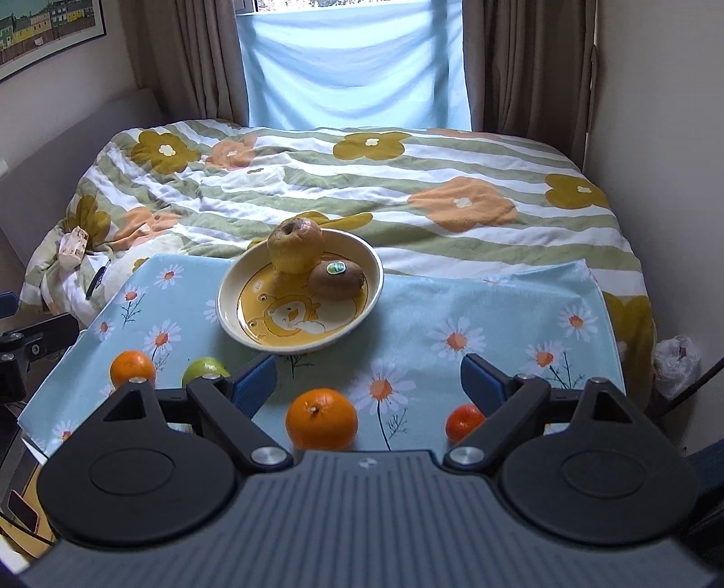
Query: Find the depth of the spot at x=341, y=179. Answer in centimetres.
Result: around 99.8 centimeters
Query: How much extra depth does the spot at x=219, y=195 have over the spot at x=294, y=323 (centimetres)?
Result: around 65.6 centimeters
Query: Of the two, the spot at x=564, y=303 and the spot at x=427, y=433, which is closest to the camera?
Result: the spot at x=427, y=433
